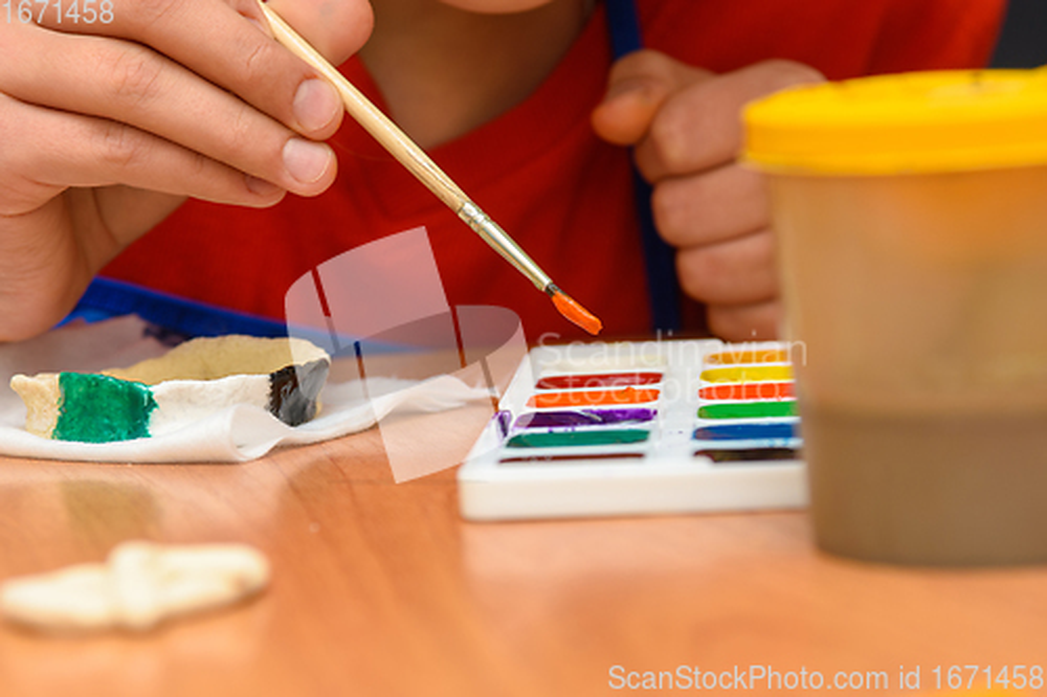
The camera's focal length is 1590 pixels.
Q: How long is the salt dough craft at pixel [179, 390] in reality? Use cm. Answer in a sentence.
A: It measures roughly 9.3 centimeters.
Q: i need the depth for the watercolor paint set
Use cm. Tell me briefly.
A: 44.5 centimeters or so.
